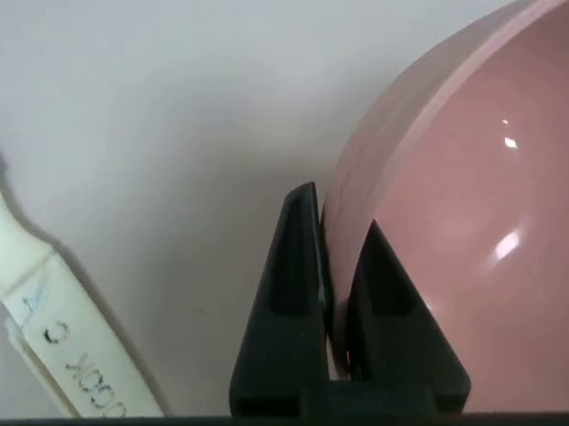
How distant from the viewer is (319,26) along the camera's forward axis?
0.224 m

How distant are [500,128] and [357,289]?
0.300 ft

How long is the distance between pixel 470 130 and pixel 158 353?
0.140 m

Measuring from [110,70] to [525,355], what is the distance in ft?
0.683

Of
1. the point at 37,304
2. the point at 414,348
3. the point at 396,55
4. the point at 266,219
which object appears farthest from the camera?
the point at 396,55

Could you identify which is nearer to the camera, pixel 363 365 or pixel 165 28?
pixel 363 365

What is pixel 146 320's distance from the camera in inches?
5.94

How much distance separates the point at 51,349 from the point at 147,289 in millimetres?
37

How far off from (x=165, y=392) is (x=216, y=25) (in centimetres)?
17.4

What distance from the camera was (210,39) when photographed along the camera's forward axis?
197mm

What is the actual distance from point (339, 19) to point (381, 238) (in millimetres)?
186

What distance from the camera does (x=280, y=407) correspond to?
62 millimetres

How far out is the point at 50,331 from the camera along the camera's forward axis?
0.432 ft

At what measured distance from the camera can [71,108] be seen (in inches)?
6.49

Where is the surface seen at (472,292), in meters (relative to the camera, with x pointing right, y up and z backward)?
(0.073, -0.031, -0.148)

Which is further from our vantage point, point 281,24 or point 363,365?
point 281,24

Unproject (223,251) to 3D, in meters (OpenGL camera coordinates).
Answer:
(-0.027, -0.017, -0.168)

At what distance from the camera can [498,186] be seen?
0.469ft

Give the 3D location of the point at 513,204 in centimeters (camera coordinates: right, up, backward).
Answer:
(8.8, 0.3, -14.6)

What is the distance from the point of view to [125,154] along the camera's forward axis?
0.546 feet

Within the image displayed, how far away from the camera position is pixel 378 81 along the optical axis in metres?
0.227

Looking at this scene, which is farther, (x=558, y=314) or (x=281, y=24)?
(x=281, y=24)

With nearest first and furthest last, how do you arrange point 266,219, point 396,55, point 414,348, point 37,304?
point 414,348
point 37,304
point 266,219
point 396,55
